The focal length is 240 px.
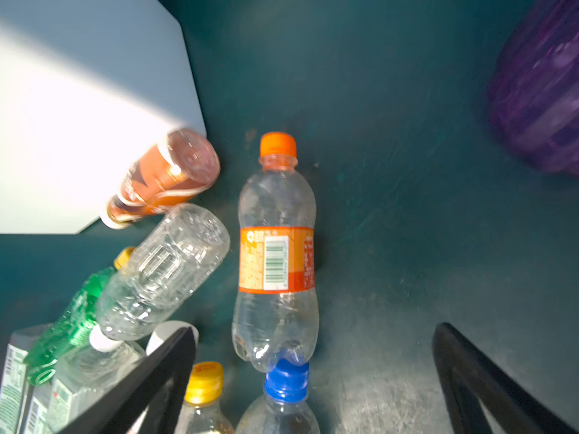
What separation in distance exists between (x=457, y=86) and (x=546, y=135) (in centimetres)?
8.1

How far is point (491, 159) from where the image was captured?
160mm

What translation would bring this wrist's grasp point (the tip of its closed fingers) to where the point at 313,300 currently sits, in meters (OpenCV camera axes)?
(0.012, 0.011, 0.081)

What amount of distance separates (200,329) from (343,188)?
195 millimetres

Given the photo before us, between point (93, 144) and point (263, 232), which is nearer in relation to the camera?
point (263, 232)

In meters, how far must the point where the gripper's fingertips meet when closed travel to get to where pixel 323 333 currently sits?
0.12

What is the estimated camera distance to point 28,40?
0.15 meters

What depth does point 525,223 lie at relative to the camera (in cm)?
14.9

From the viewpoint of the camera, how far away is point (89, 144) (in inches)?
9.10

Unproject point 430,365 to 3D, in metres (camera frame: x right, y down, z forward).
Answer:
(0.097, 0.095, 0.167)

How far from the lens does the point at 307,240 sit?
0.18 metres

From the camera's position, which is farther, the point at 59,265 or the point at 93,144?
the point at 59,265

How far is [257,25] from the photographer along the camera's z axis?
0.894 ft

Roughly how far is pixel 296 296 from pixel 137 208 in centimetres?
19.4

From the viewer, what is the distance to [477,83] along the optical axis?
16.8 centimetres

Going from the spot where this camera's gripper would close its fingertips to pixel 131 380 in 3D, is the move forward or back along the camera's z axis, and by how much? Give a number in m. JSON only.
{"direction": "back", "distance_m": 0.023}

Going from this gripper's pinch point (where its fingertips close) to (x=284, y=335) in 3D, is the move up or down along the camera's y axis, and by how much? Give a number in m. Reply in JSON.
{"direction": "down", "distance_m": 0.028}

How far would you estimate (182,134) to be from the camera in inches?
9.15

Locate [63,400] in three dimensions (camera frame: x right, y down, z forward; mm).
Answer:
(-192, 146, 234)

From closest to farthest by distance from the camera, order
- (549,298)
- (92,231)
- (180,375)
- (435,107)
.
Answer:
(180,375)
(549,298)
(435,107)
(92,231)

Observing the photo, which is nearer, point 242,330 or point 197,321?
point 242,330

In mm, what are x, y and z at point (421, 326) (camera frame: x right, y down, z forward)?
(94, 72, 172)

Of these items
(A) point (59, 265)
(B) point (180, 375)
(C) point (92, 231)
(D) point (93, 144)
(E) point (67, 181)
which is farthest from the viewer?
(A) point (59, 265)

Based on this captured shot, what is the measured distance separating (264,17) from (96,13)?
0.16 metres

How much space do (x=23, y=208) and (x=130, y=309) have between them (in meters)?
0.18

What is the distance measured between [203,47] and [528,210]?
368mm

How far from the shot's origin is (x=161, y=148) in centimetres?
22.0
